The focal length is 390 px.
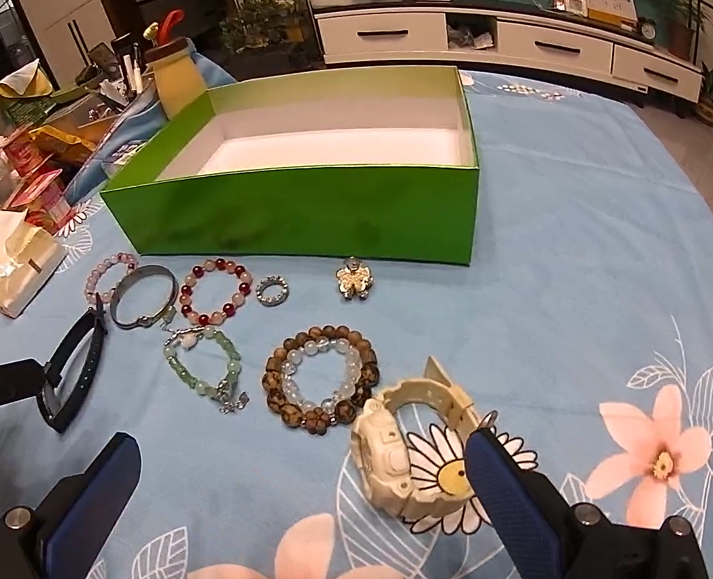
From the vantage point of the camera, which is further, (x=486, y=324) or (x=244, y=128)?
(x=244, y=128)

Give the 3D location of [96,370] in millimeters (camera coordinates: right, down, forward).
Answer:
(-182, 55, 225)

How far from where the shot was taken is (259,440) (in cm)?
18.6

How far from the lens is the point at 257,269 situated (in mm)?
271

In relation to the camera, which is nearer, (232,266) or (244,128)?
(232,266)

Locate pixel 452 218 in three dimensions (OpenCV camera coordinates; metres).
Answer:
(0.058, -0.042, 0.224)

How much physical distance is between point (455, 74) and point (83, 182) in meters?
0.464

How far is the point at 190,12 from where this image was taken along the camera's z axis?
2645 mm

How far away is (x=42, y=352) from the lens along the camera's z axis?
243 millimetres

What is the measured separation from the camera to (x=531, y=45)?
1416 mm

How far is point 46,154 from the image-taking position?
16.51 inches

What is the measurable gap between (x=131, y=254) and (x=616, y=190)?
1.468 ft

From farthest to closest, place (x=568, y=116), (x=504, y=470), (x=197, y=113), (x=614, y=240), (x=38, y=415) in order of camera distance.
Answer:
(x=568, y=116), (x=197, y=113), (x=614, y=240), (x=38, y=415), (x=504, y=470)

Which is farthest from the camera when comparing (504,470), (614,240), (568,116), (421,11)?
(421,11)

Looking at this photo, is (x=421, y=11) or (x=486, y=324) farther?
(x=421, y=11)

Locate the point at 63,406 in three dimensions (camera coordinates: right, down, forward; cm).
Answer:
(-19.0, 7.4, 19.3)

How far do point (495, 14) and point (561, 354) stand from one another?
1813mm

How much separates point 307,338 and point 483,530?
141mm

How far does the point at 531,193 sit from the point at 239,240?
238 mm

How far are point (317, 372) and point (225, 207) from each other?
12.6cm

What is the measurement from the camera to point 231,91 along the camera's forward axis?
37.6cm

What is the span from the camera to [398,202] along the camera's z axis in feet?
0.731

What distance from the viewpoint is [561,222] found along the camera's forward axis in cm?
27.3
